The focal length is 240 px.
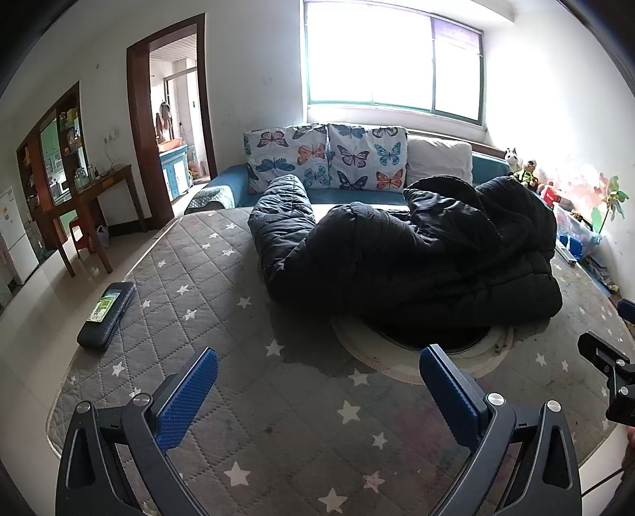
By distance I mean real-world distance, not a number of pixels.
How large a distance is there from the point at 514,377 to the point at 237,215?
746 millimetres

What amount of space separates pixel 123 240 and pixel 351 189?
2.652 metres

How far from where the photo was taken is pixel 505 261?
0.281 meters

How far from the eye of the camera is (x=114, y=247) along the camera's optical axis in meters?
2.108

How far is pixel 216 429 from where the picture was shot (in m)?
0.215

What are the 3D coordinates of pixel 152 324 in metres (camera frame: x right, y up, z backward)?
(-0.279, -0.087, -0.338)

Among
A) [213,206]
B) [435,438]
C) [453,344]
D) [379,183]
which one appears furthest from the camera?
[379,183]

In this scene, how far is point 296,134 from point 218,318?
192.6cm

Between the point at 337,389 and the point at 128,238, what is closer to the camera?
the point at 337,389

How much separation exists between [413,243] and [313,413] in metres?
0.221

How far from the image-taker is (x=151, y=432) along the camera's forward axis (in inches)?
1.93

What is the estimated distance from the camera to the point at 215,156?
2.084 meters

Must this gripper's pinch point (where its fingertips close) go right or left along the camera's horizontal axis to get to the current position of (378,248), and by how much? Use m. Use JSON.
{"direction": "right", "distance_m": 0.065}

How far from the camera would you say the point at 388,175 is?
6.642 ft

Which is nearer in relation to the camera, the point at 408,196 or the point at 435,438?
the point at 435,438

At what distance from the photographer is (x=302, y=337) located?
0.328 metres

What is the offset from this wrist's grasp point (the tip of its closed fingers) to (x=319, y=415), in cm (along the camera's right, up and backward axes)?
(0.2, -12.2, -10.6)

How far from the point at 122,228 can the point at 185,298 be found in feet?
9.774

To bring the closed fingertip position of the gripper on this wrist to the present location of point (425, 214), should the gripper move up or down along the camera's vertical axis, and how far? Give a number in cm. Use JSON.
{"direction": "up", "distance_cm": 11.6}

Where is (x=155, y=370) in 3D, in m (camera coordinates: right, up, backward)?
(-0.228, -0.138, -0.267)

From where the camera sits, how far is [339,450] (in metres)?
0.202

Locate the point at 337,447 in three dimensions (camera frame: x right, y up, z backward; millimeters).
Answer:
(20, -180, -205)

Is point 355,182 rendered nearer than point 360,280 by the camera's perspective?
No

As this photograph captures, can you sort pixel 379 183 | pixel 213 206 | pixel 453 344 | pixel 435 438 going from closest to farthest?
pixel 435 438, pixel 453 344, pixel 213 206, pixel 379 183

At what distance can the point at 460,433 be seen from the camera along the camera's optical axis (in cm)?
6.2

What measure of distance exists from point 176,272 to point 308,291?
13.08 inches

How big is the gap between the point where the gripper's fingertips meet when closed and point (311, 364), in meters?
0.182
